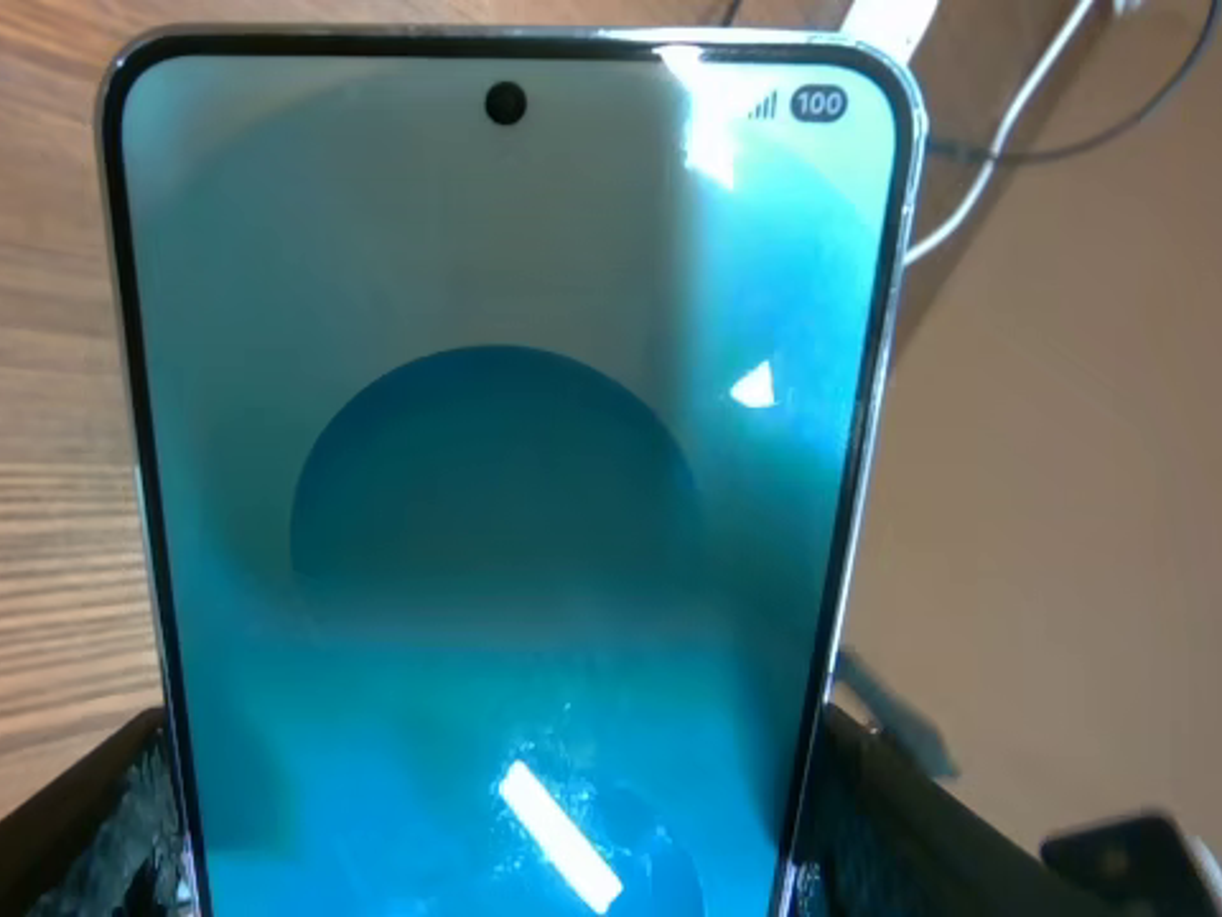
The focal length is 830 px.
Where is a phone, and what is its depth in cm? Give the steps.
Pixel: (507, 253)
Endpoints: (138, 472), (864, 472)
Size in the image = 864 - 138 = 726 px
True size: about 7.1 cm
Depth = focal length * true size / size in the image = 830 * 7.1 / 726 = 8.1 cm
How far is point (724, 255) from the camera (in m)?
0.074
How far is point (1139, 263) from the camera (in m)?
0.701
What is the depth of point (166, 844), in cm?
8.9
